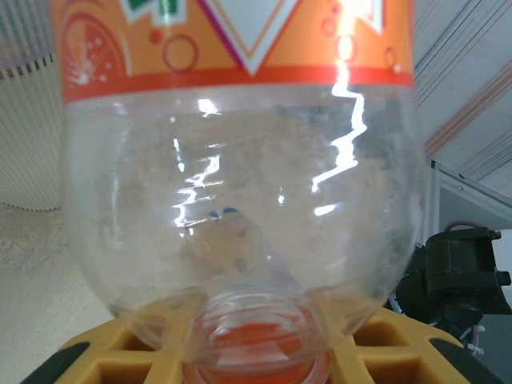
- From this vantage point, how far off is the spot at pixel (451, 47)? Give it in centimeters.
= 46.3
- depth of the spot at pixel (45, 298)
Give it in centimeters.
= 31.8
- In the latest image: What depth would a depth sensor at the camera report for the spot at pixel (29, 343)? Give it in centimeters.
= 29.5
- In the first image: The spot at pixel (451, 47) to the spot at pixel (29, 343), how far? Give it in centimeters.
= 64.8
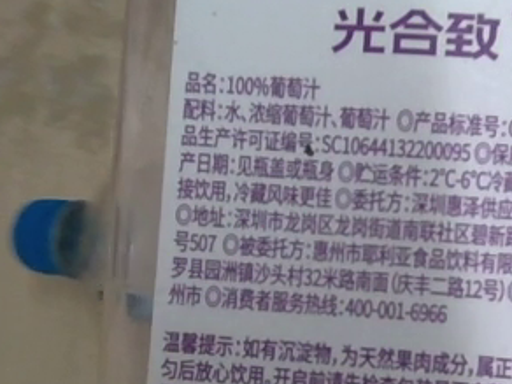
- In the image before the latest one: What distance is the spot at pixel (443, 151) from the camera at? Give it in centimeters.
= 58.9
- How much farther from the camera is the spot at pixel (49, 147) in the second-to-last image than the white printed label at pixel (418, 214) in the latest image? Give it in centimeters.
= 21.5
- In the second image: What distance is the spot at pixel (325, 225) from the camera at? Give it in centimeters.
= 7.2
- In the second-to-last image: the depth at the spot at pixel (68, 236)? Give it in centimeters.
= 35.6
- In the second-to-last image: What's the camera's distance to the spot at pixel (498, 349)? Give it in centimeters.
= 43.1
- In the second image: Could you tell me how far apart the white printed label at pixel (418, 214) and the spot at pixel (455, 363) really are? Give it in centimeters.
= 1.6
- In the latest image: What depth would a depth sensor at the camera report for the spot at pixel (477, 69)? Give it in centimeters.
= 7.0
